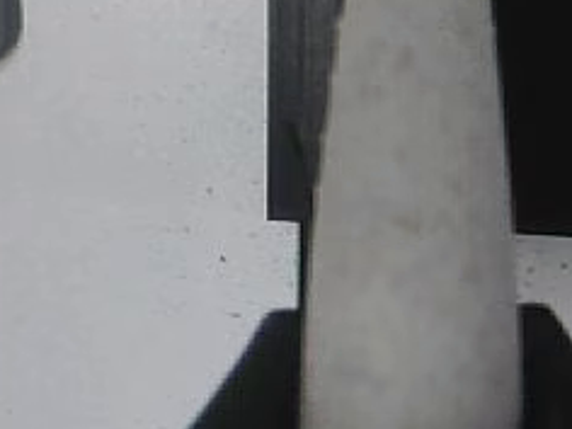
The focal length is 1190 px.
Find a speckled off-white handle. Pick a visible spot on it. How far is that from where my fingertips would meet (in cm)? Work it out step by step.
Where the fingertips would meet: at (412, 405), depth ≈ 12.1 cm
Speckled off-white handle: at (410, 413), depth ≈ 8.9 cm
Forward = object depth - fingertip depth = 8.9 - 12.1 = -3.2 cm
Right of the fingertips ≈ 0.0 cm
Down from the fingertips ≈ -0.6 cm
Straight-line distance = √(forward² + right² + down²) = √((-3.2)² + 0.0² + (-0.6)²) = 3.3 cm
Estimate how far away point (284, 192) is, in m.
0.27
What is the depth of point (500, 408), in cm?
9.3
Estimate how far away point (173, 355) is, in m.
0.29
